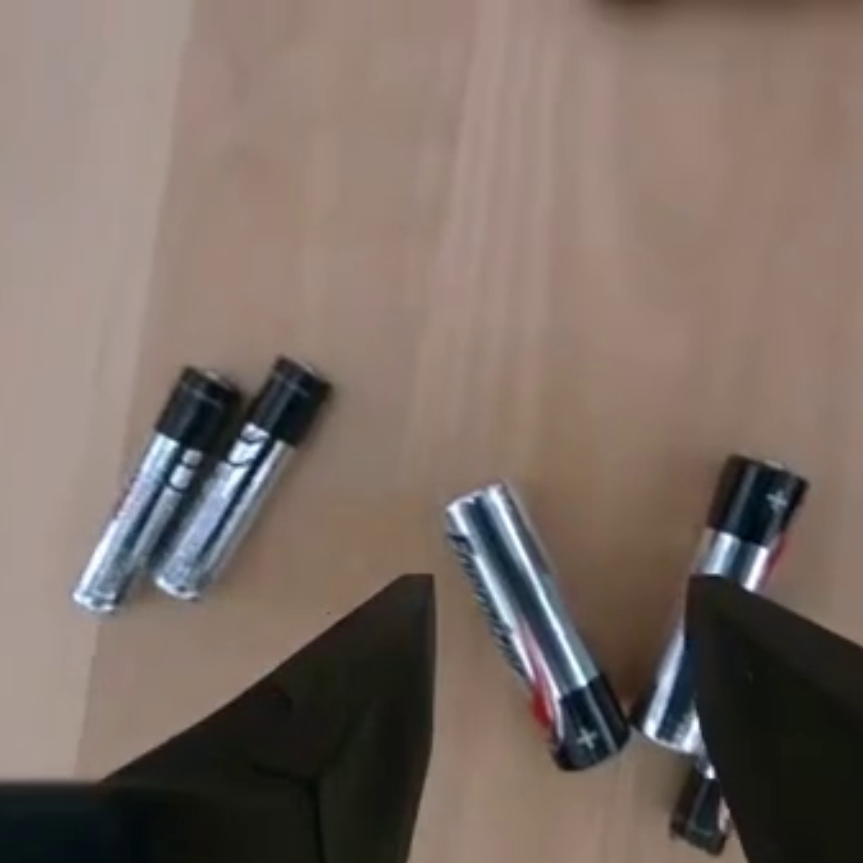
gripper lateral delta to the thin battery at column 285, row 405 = left: 45 millimetres
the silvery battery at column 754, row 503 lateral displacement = right: 31 millimetres
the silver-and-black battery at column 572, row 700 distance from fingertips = 31 millimetres
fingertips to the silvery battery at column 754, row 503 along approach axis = 28 millimetres
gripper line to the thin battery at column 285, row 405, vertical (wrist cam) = up: 19 millimetres
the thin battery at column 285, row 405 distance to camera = 134 millimetres
